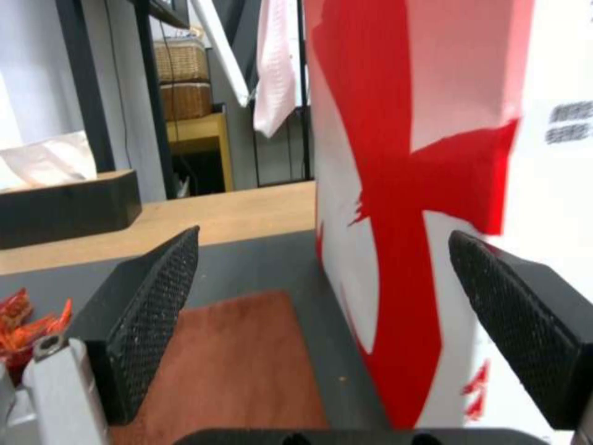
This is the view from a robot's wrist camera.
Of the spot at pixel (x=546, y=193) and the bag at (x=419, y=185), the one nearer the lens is the spot at pixel (x=546, y=193).
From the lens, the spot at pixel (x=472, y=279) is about 109 millimetres away.
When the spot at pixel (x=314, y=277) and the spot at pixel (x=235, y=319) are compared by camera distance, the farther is the spot at pixel (x=314, y=277).
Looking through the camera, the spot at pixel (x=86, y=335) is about 69 millimetres away.
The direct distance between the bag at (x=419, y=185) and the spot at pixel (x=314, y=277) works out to 257 millimetres.
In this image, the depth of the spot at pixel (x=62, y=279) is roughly 447 millimetres.
